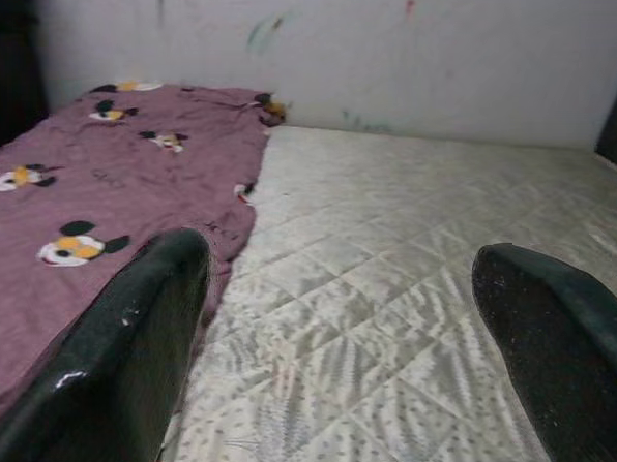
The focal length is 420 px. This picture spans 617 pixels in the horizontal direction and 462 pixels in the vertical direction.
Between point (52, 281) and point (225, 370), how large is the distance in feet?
0.966

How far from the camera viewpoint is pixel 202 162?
0.980 m

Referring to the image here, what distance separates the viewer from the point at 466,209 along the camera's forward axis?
3.097 feet

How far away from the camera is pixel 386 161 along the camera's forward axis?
1.150 metres

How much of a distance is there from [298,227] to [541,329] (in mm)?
744

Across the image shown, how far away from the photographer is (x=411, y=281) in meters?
0.699

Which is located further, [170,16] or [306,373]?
[170,16]

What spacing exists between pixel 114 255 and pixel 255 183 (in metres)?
0.375

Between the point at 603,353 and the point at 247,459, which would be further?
the point at 247,459

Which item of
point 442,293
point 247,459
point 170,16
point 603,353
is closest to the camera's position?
point 603,353

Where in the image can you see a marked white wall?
(397, 42)

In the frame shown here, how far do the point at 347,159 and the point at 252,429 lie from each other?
2.642 ft

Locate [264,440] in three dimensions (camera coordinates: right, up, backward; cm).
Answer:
(-4.7, -22.4, -44.8)

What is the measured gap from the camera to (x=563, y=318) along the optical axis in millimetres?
68

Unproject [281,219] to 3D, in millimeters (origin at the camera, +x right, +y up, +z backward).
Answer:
(-54, 23, -837)

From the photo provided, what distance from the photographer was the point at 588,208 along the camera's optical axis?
100.6 cm

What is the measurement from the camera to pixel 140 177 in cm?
89.3

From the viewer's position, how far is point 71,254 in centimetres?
66.9
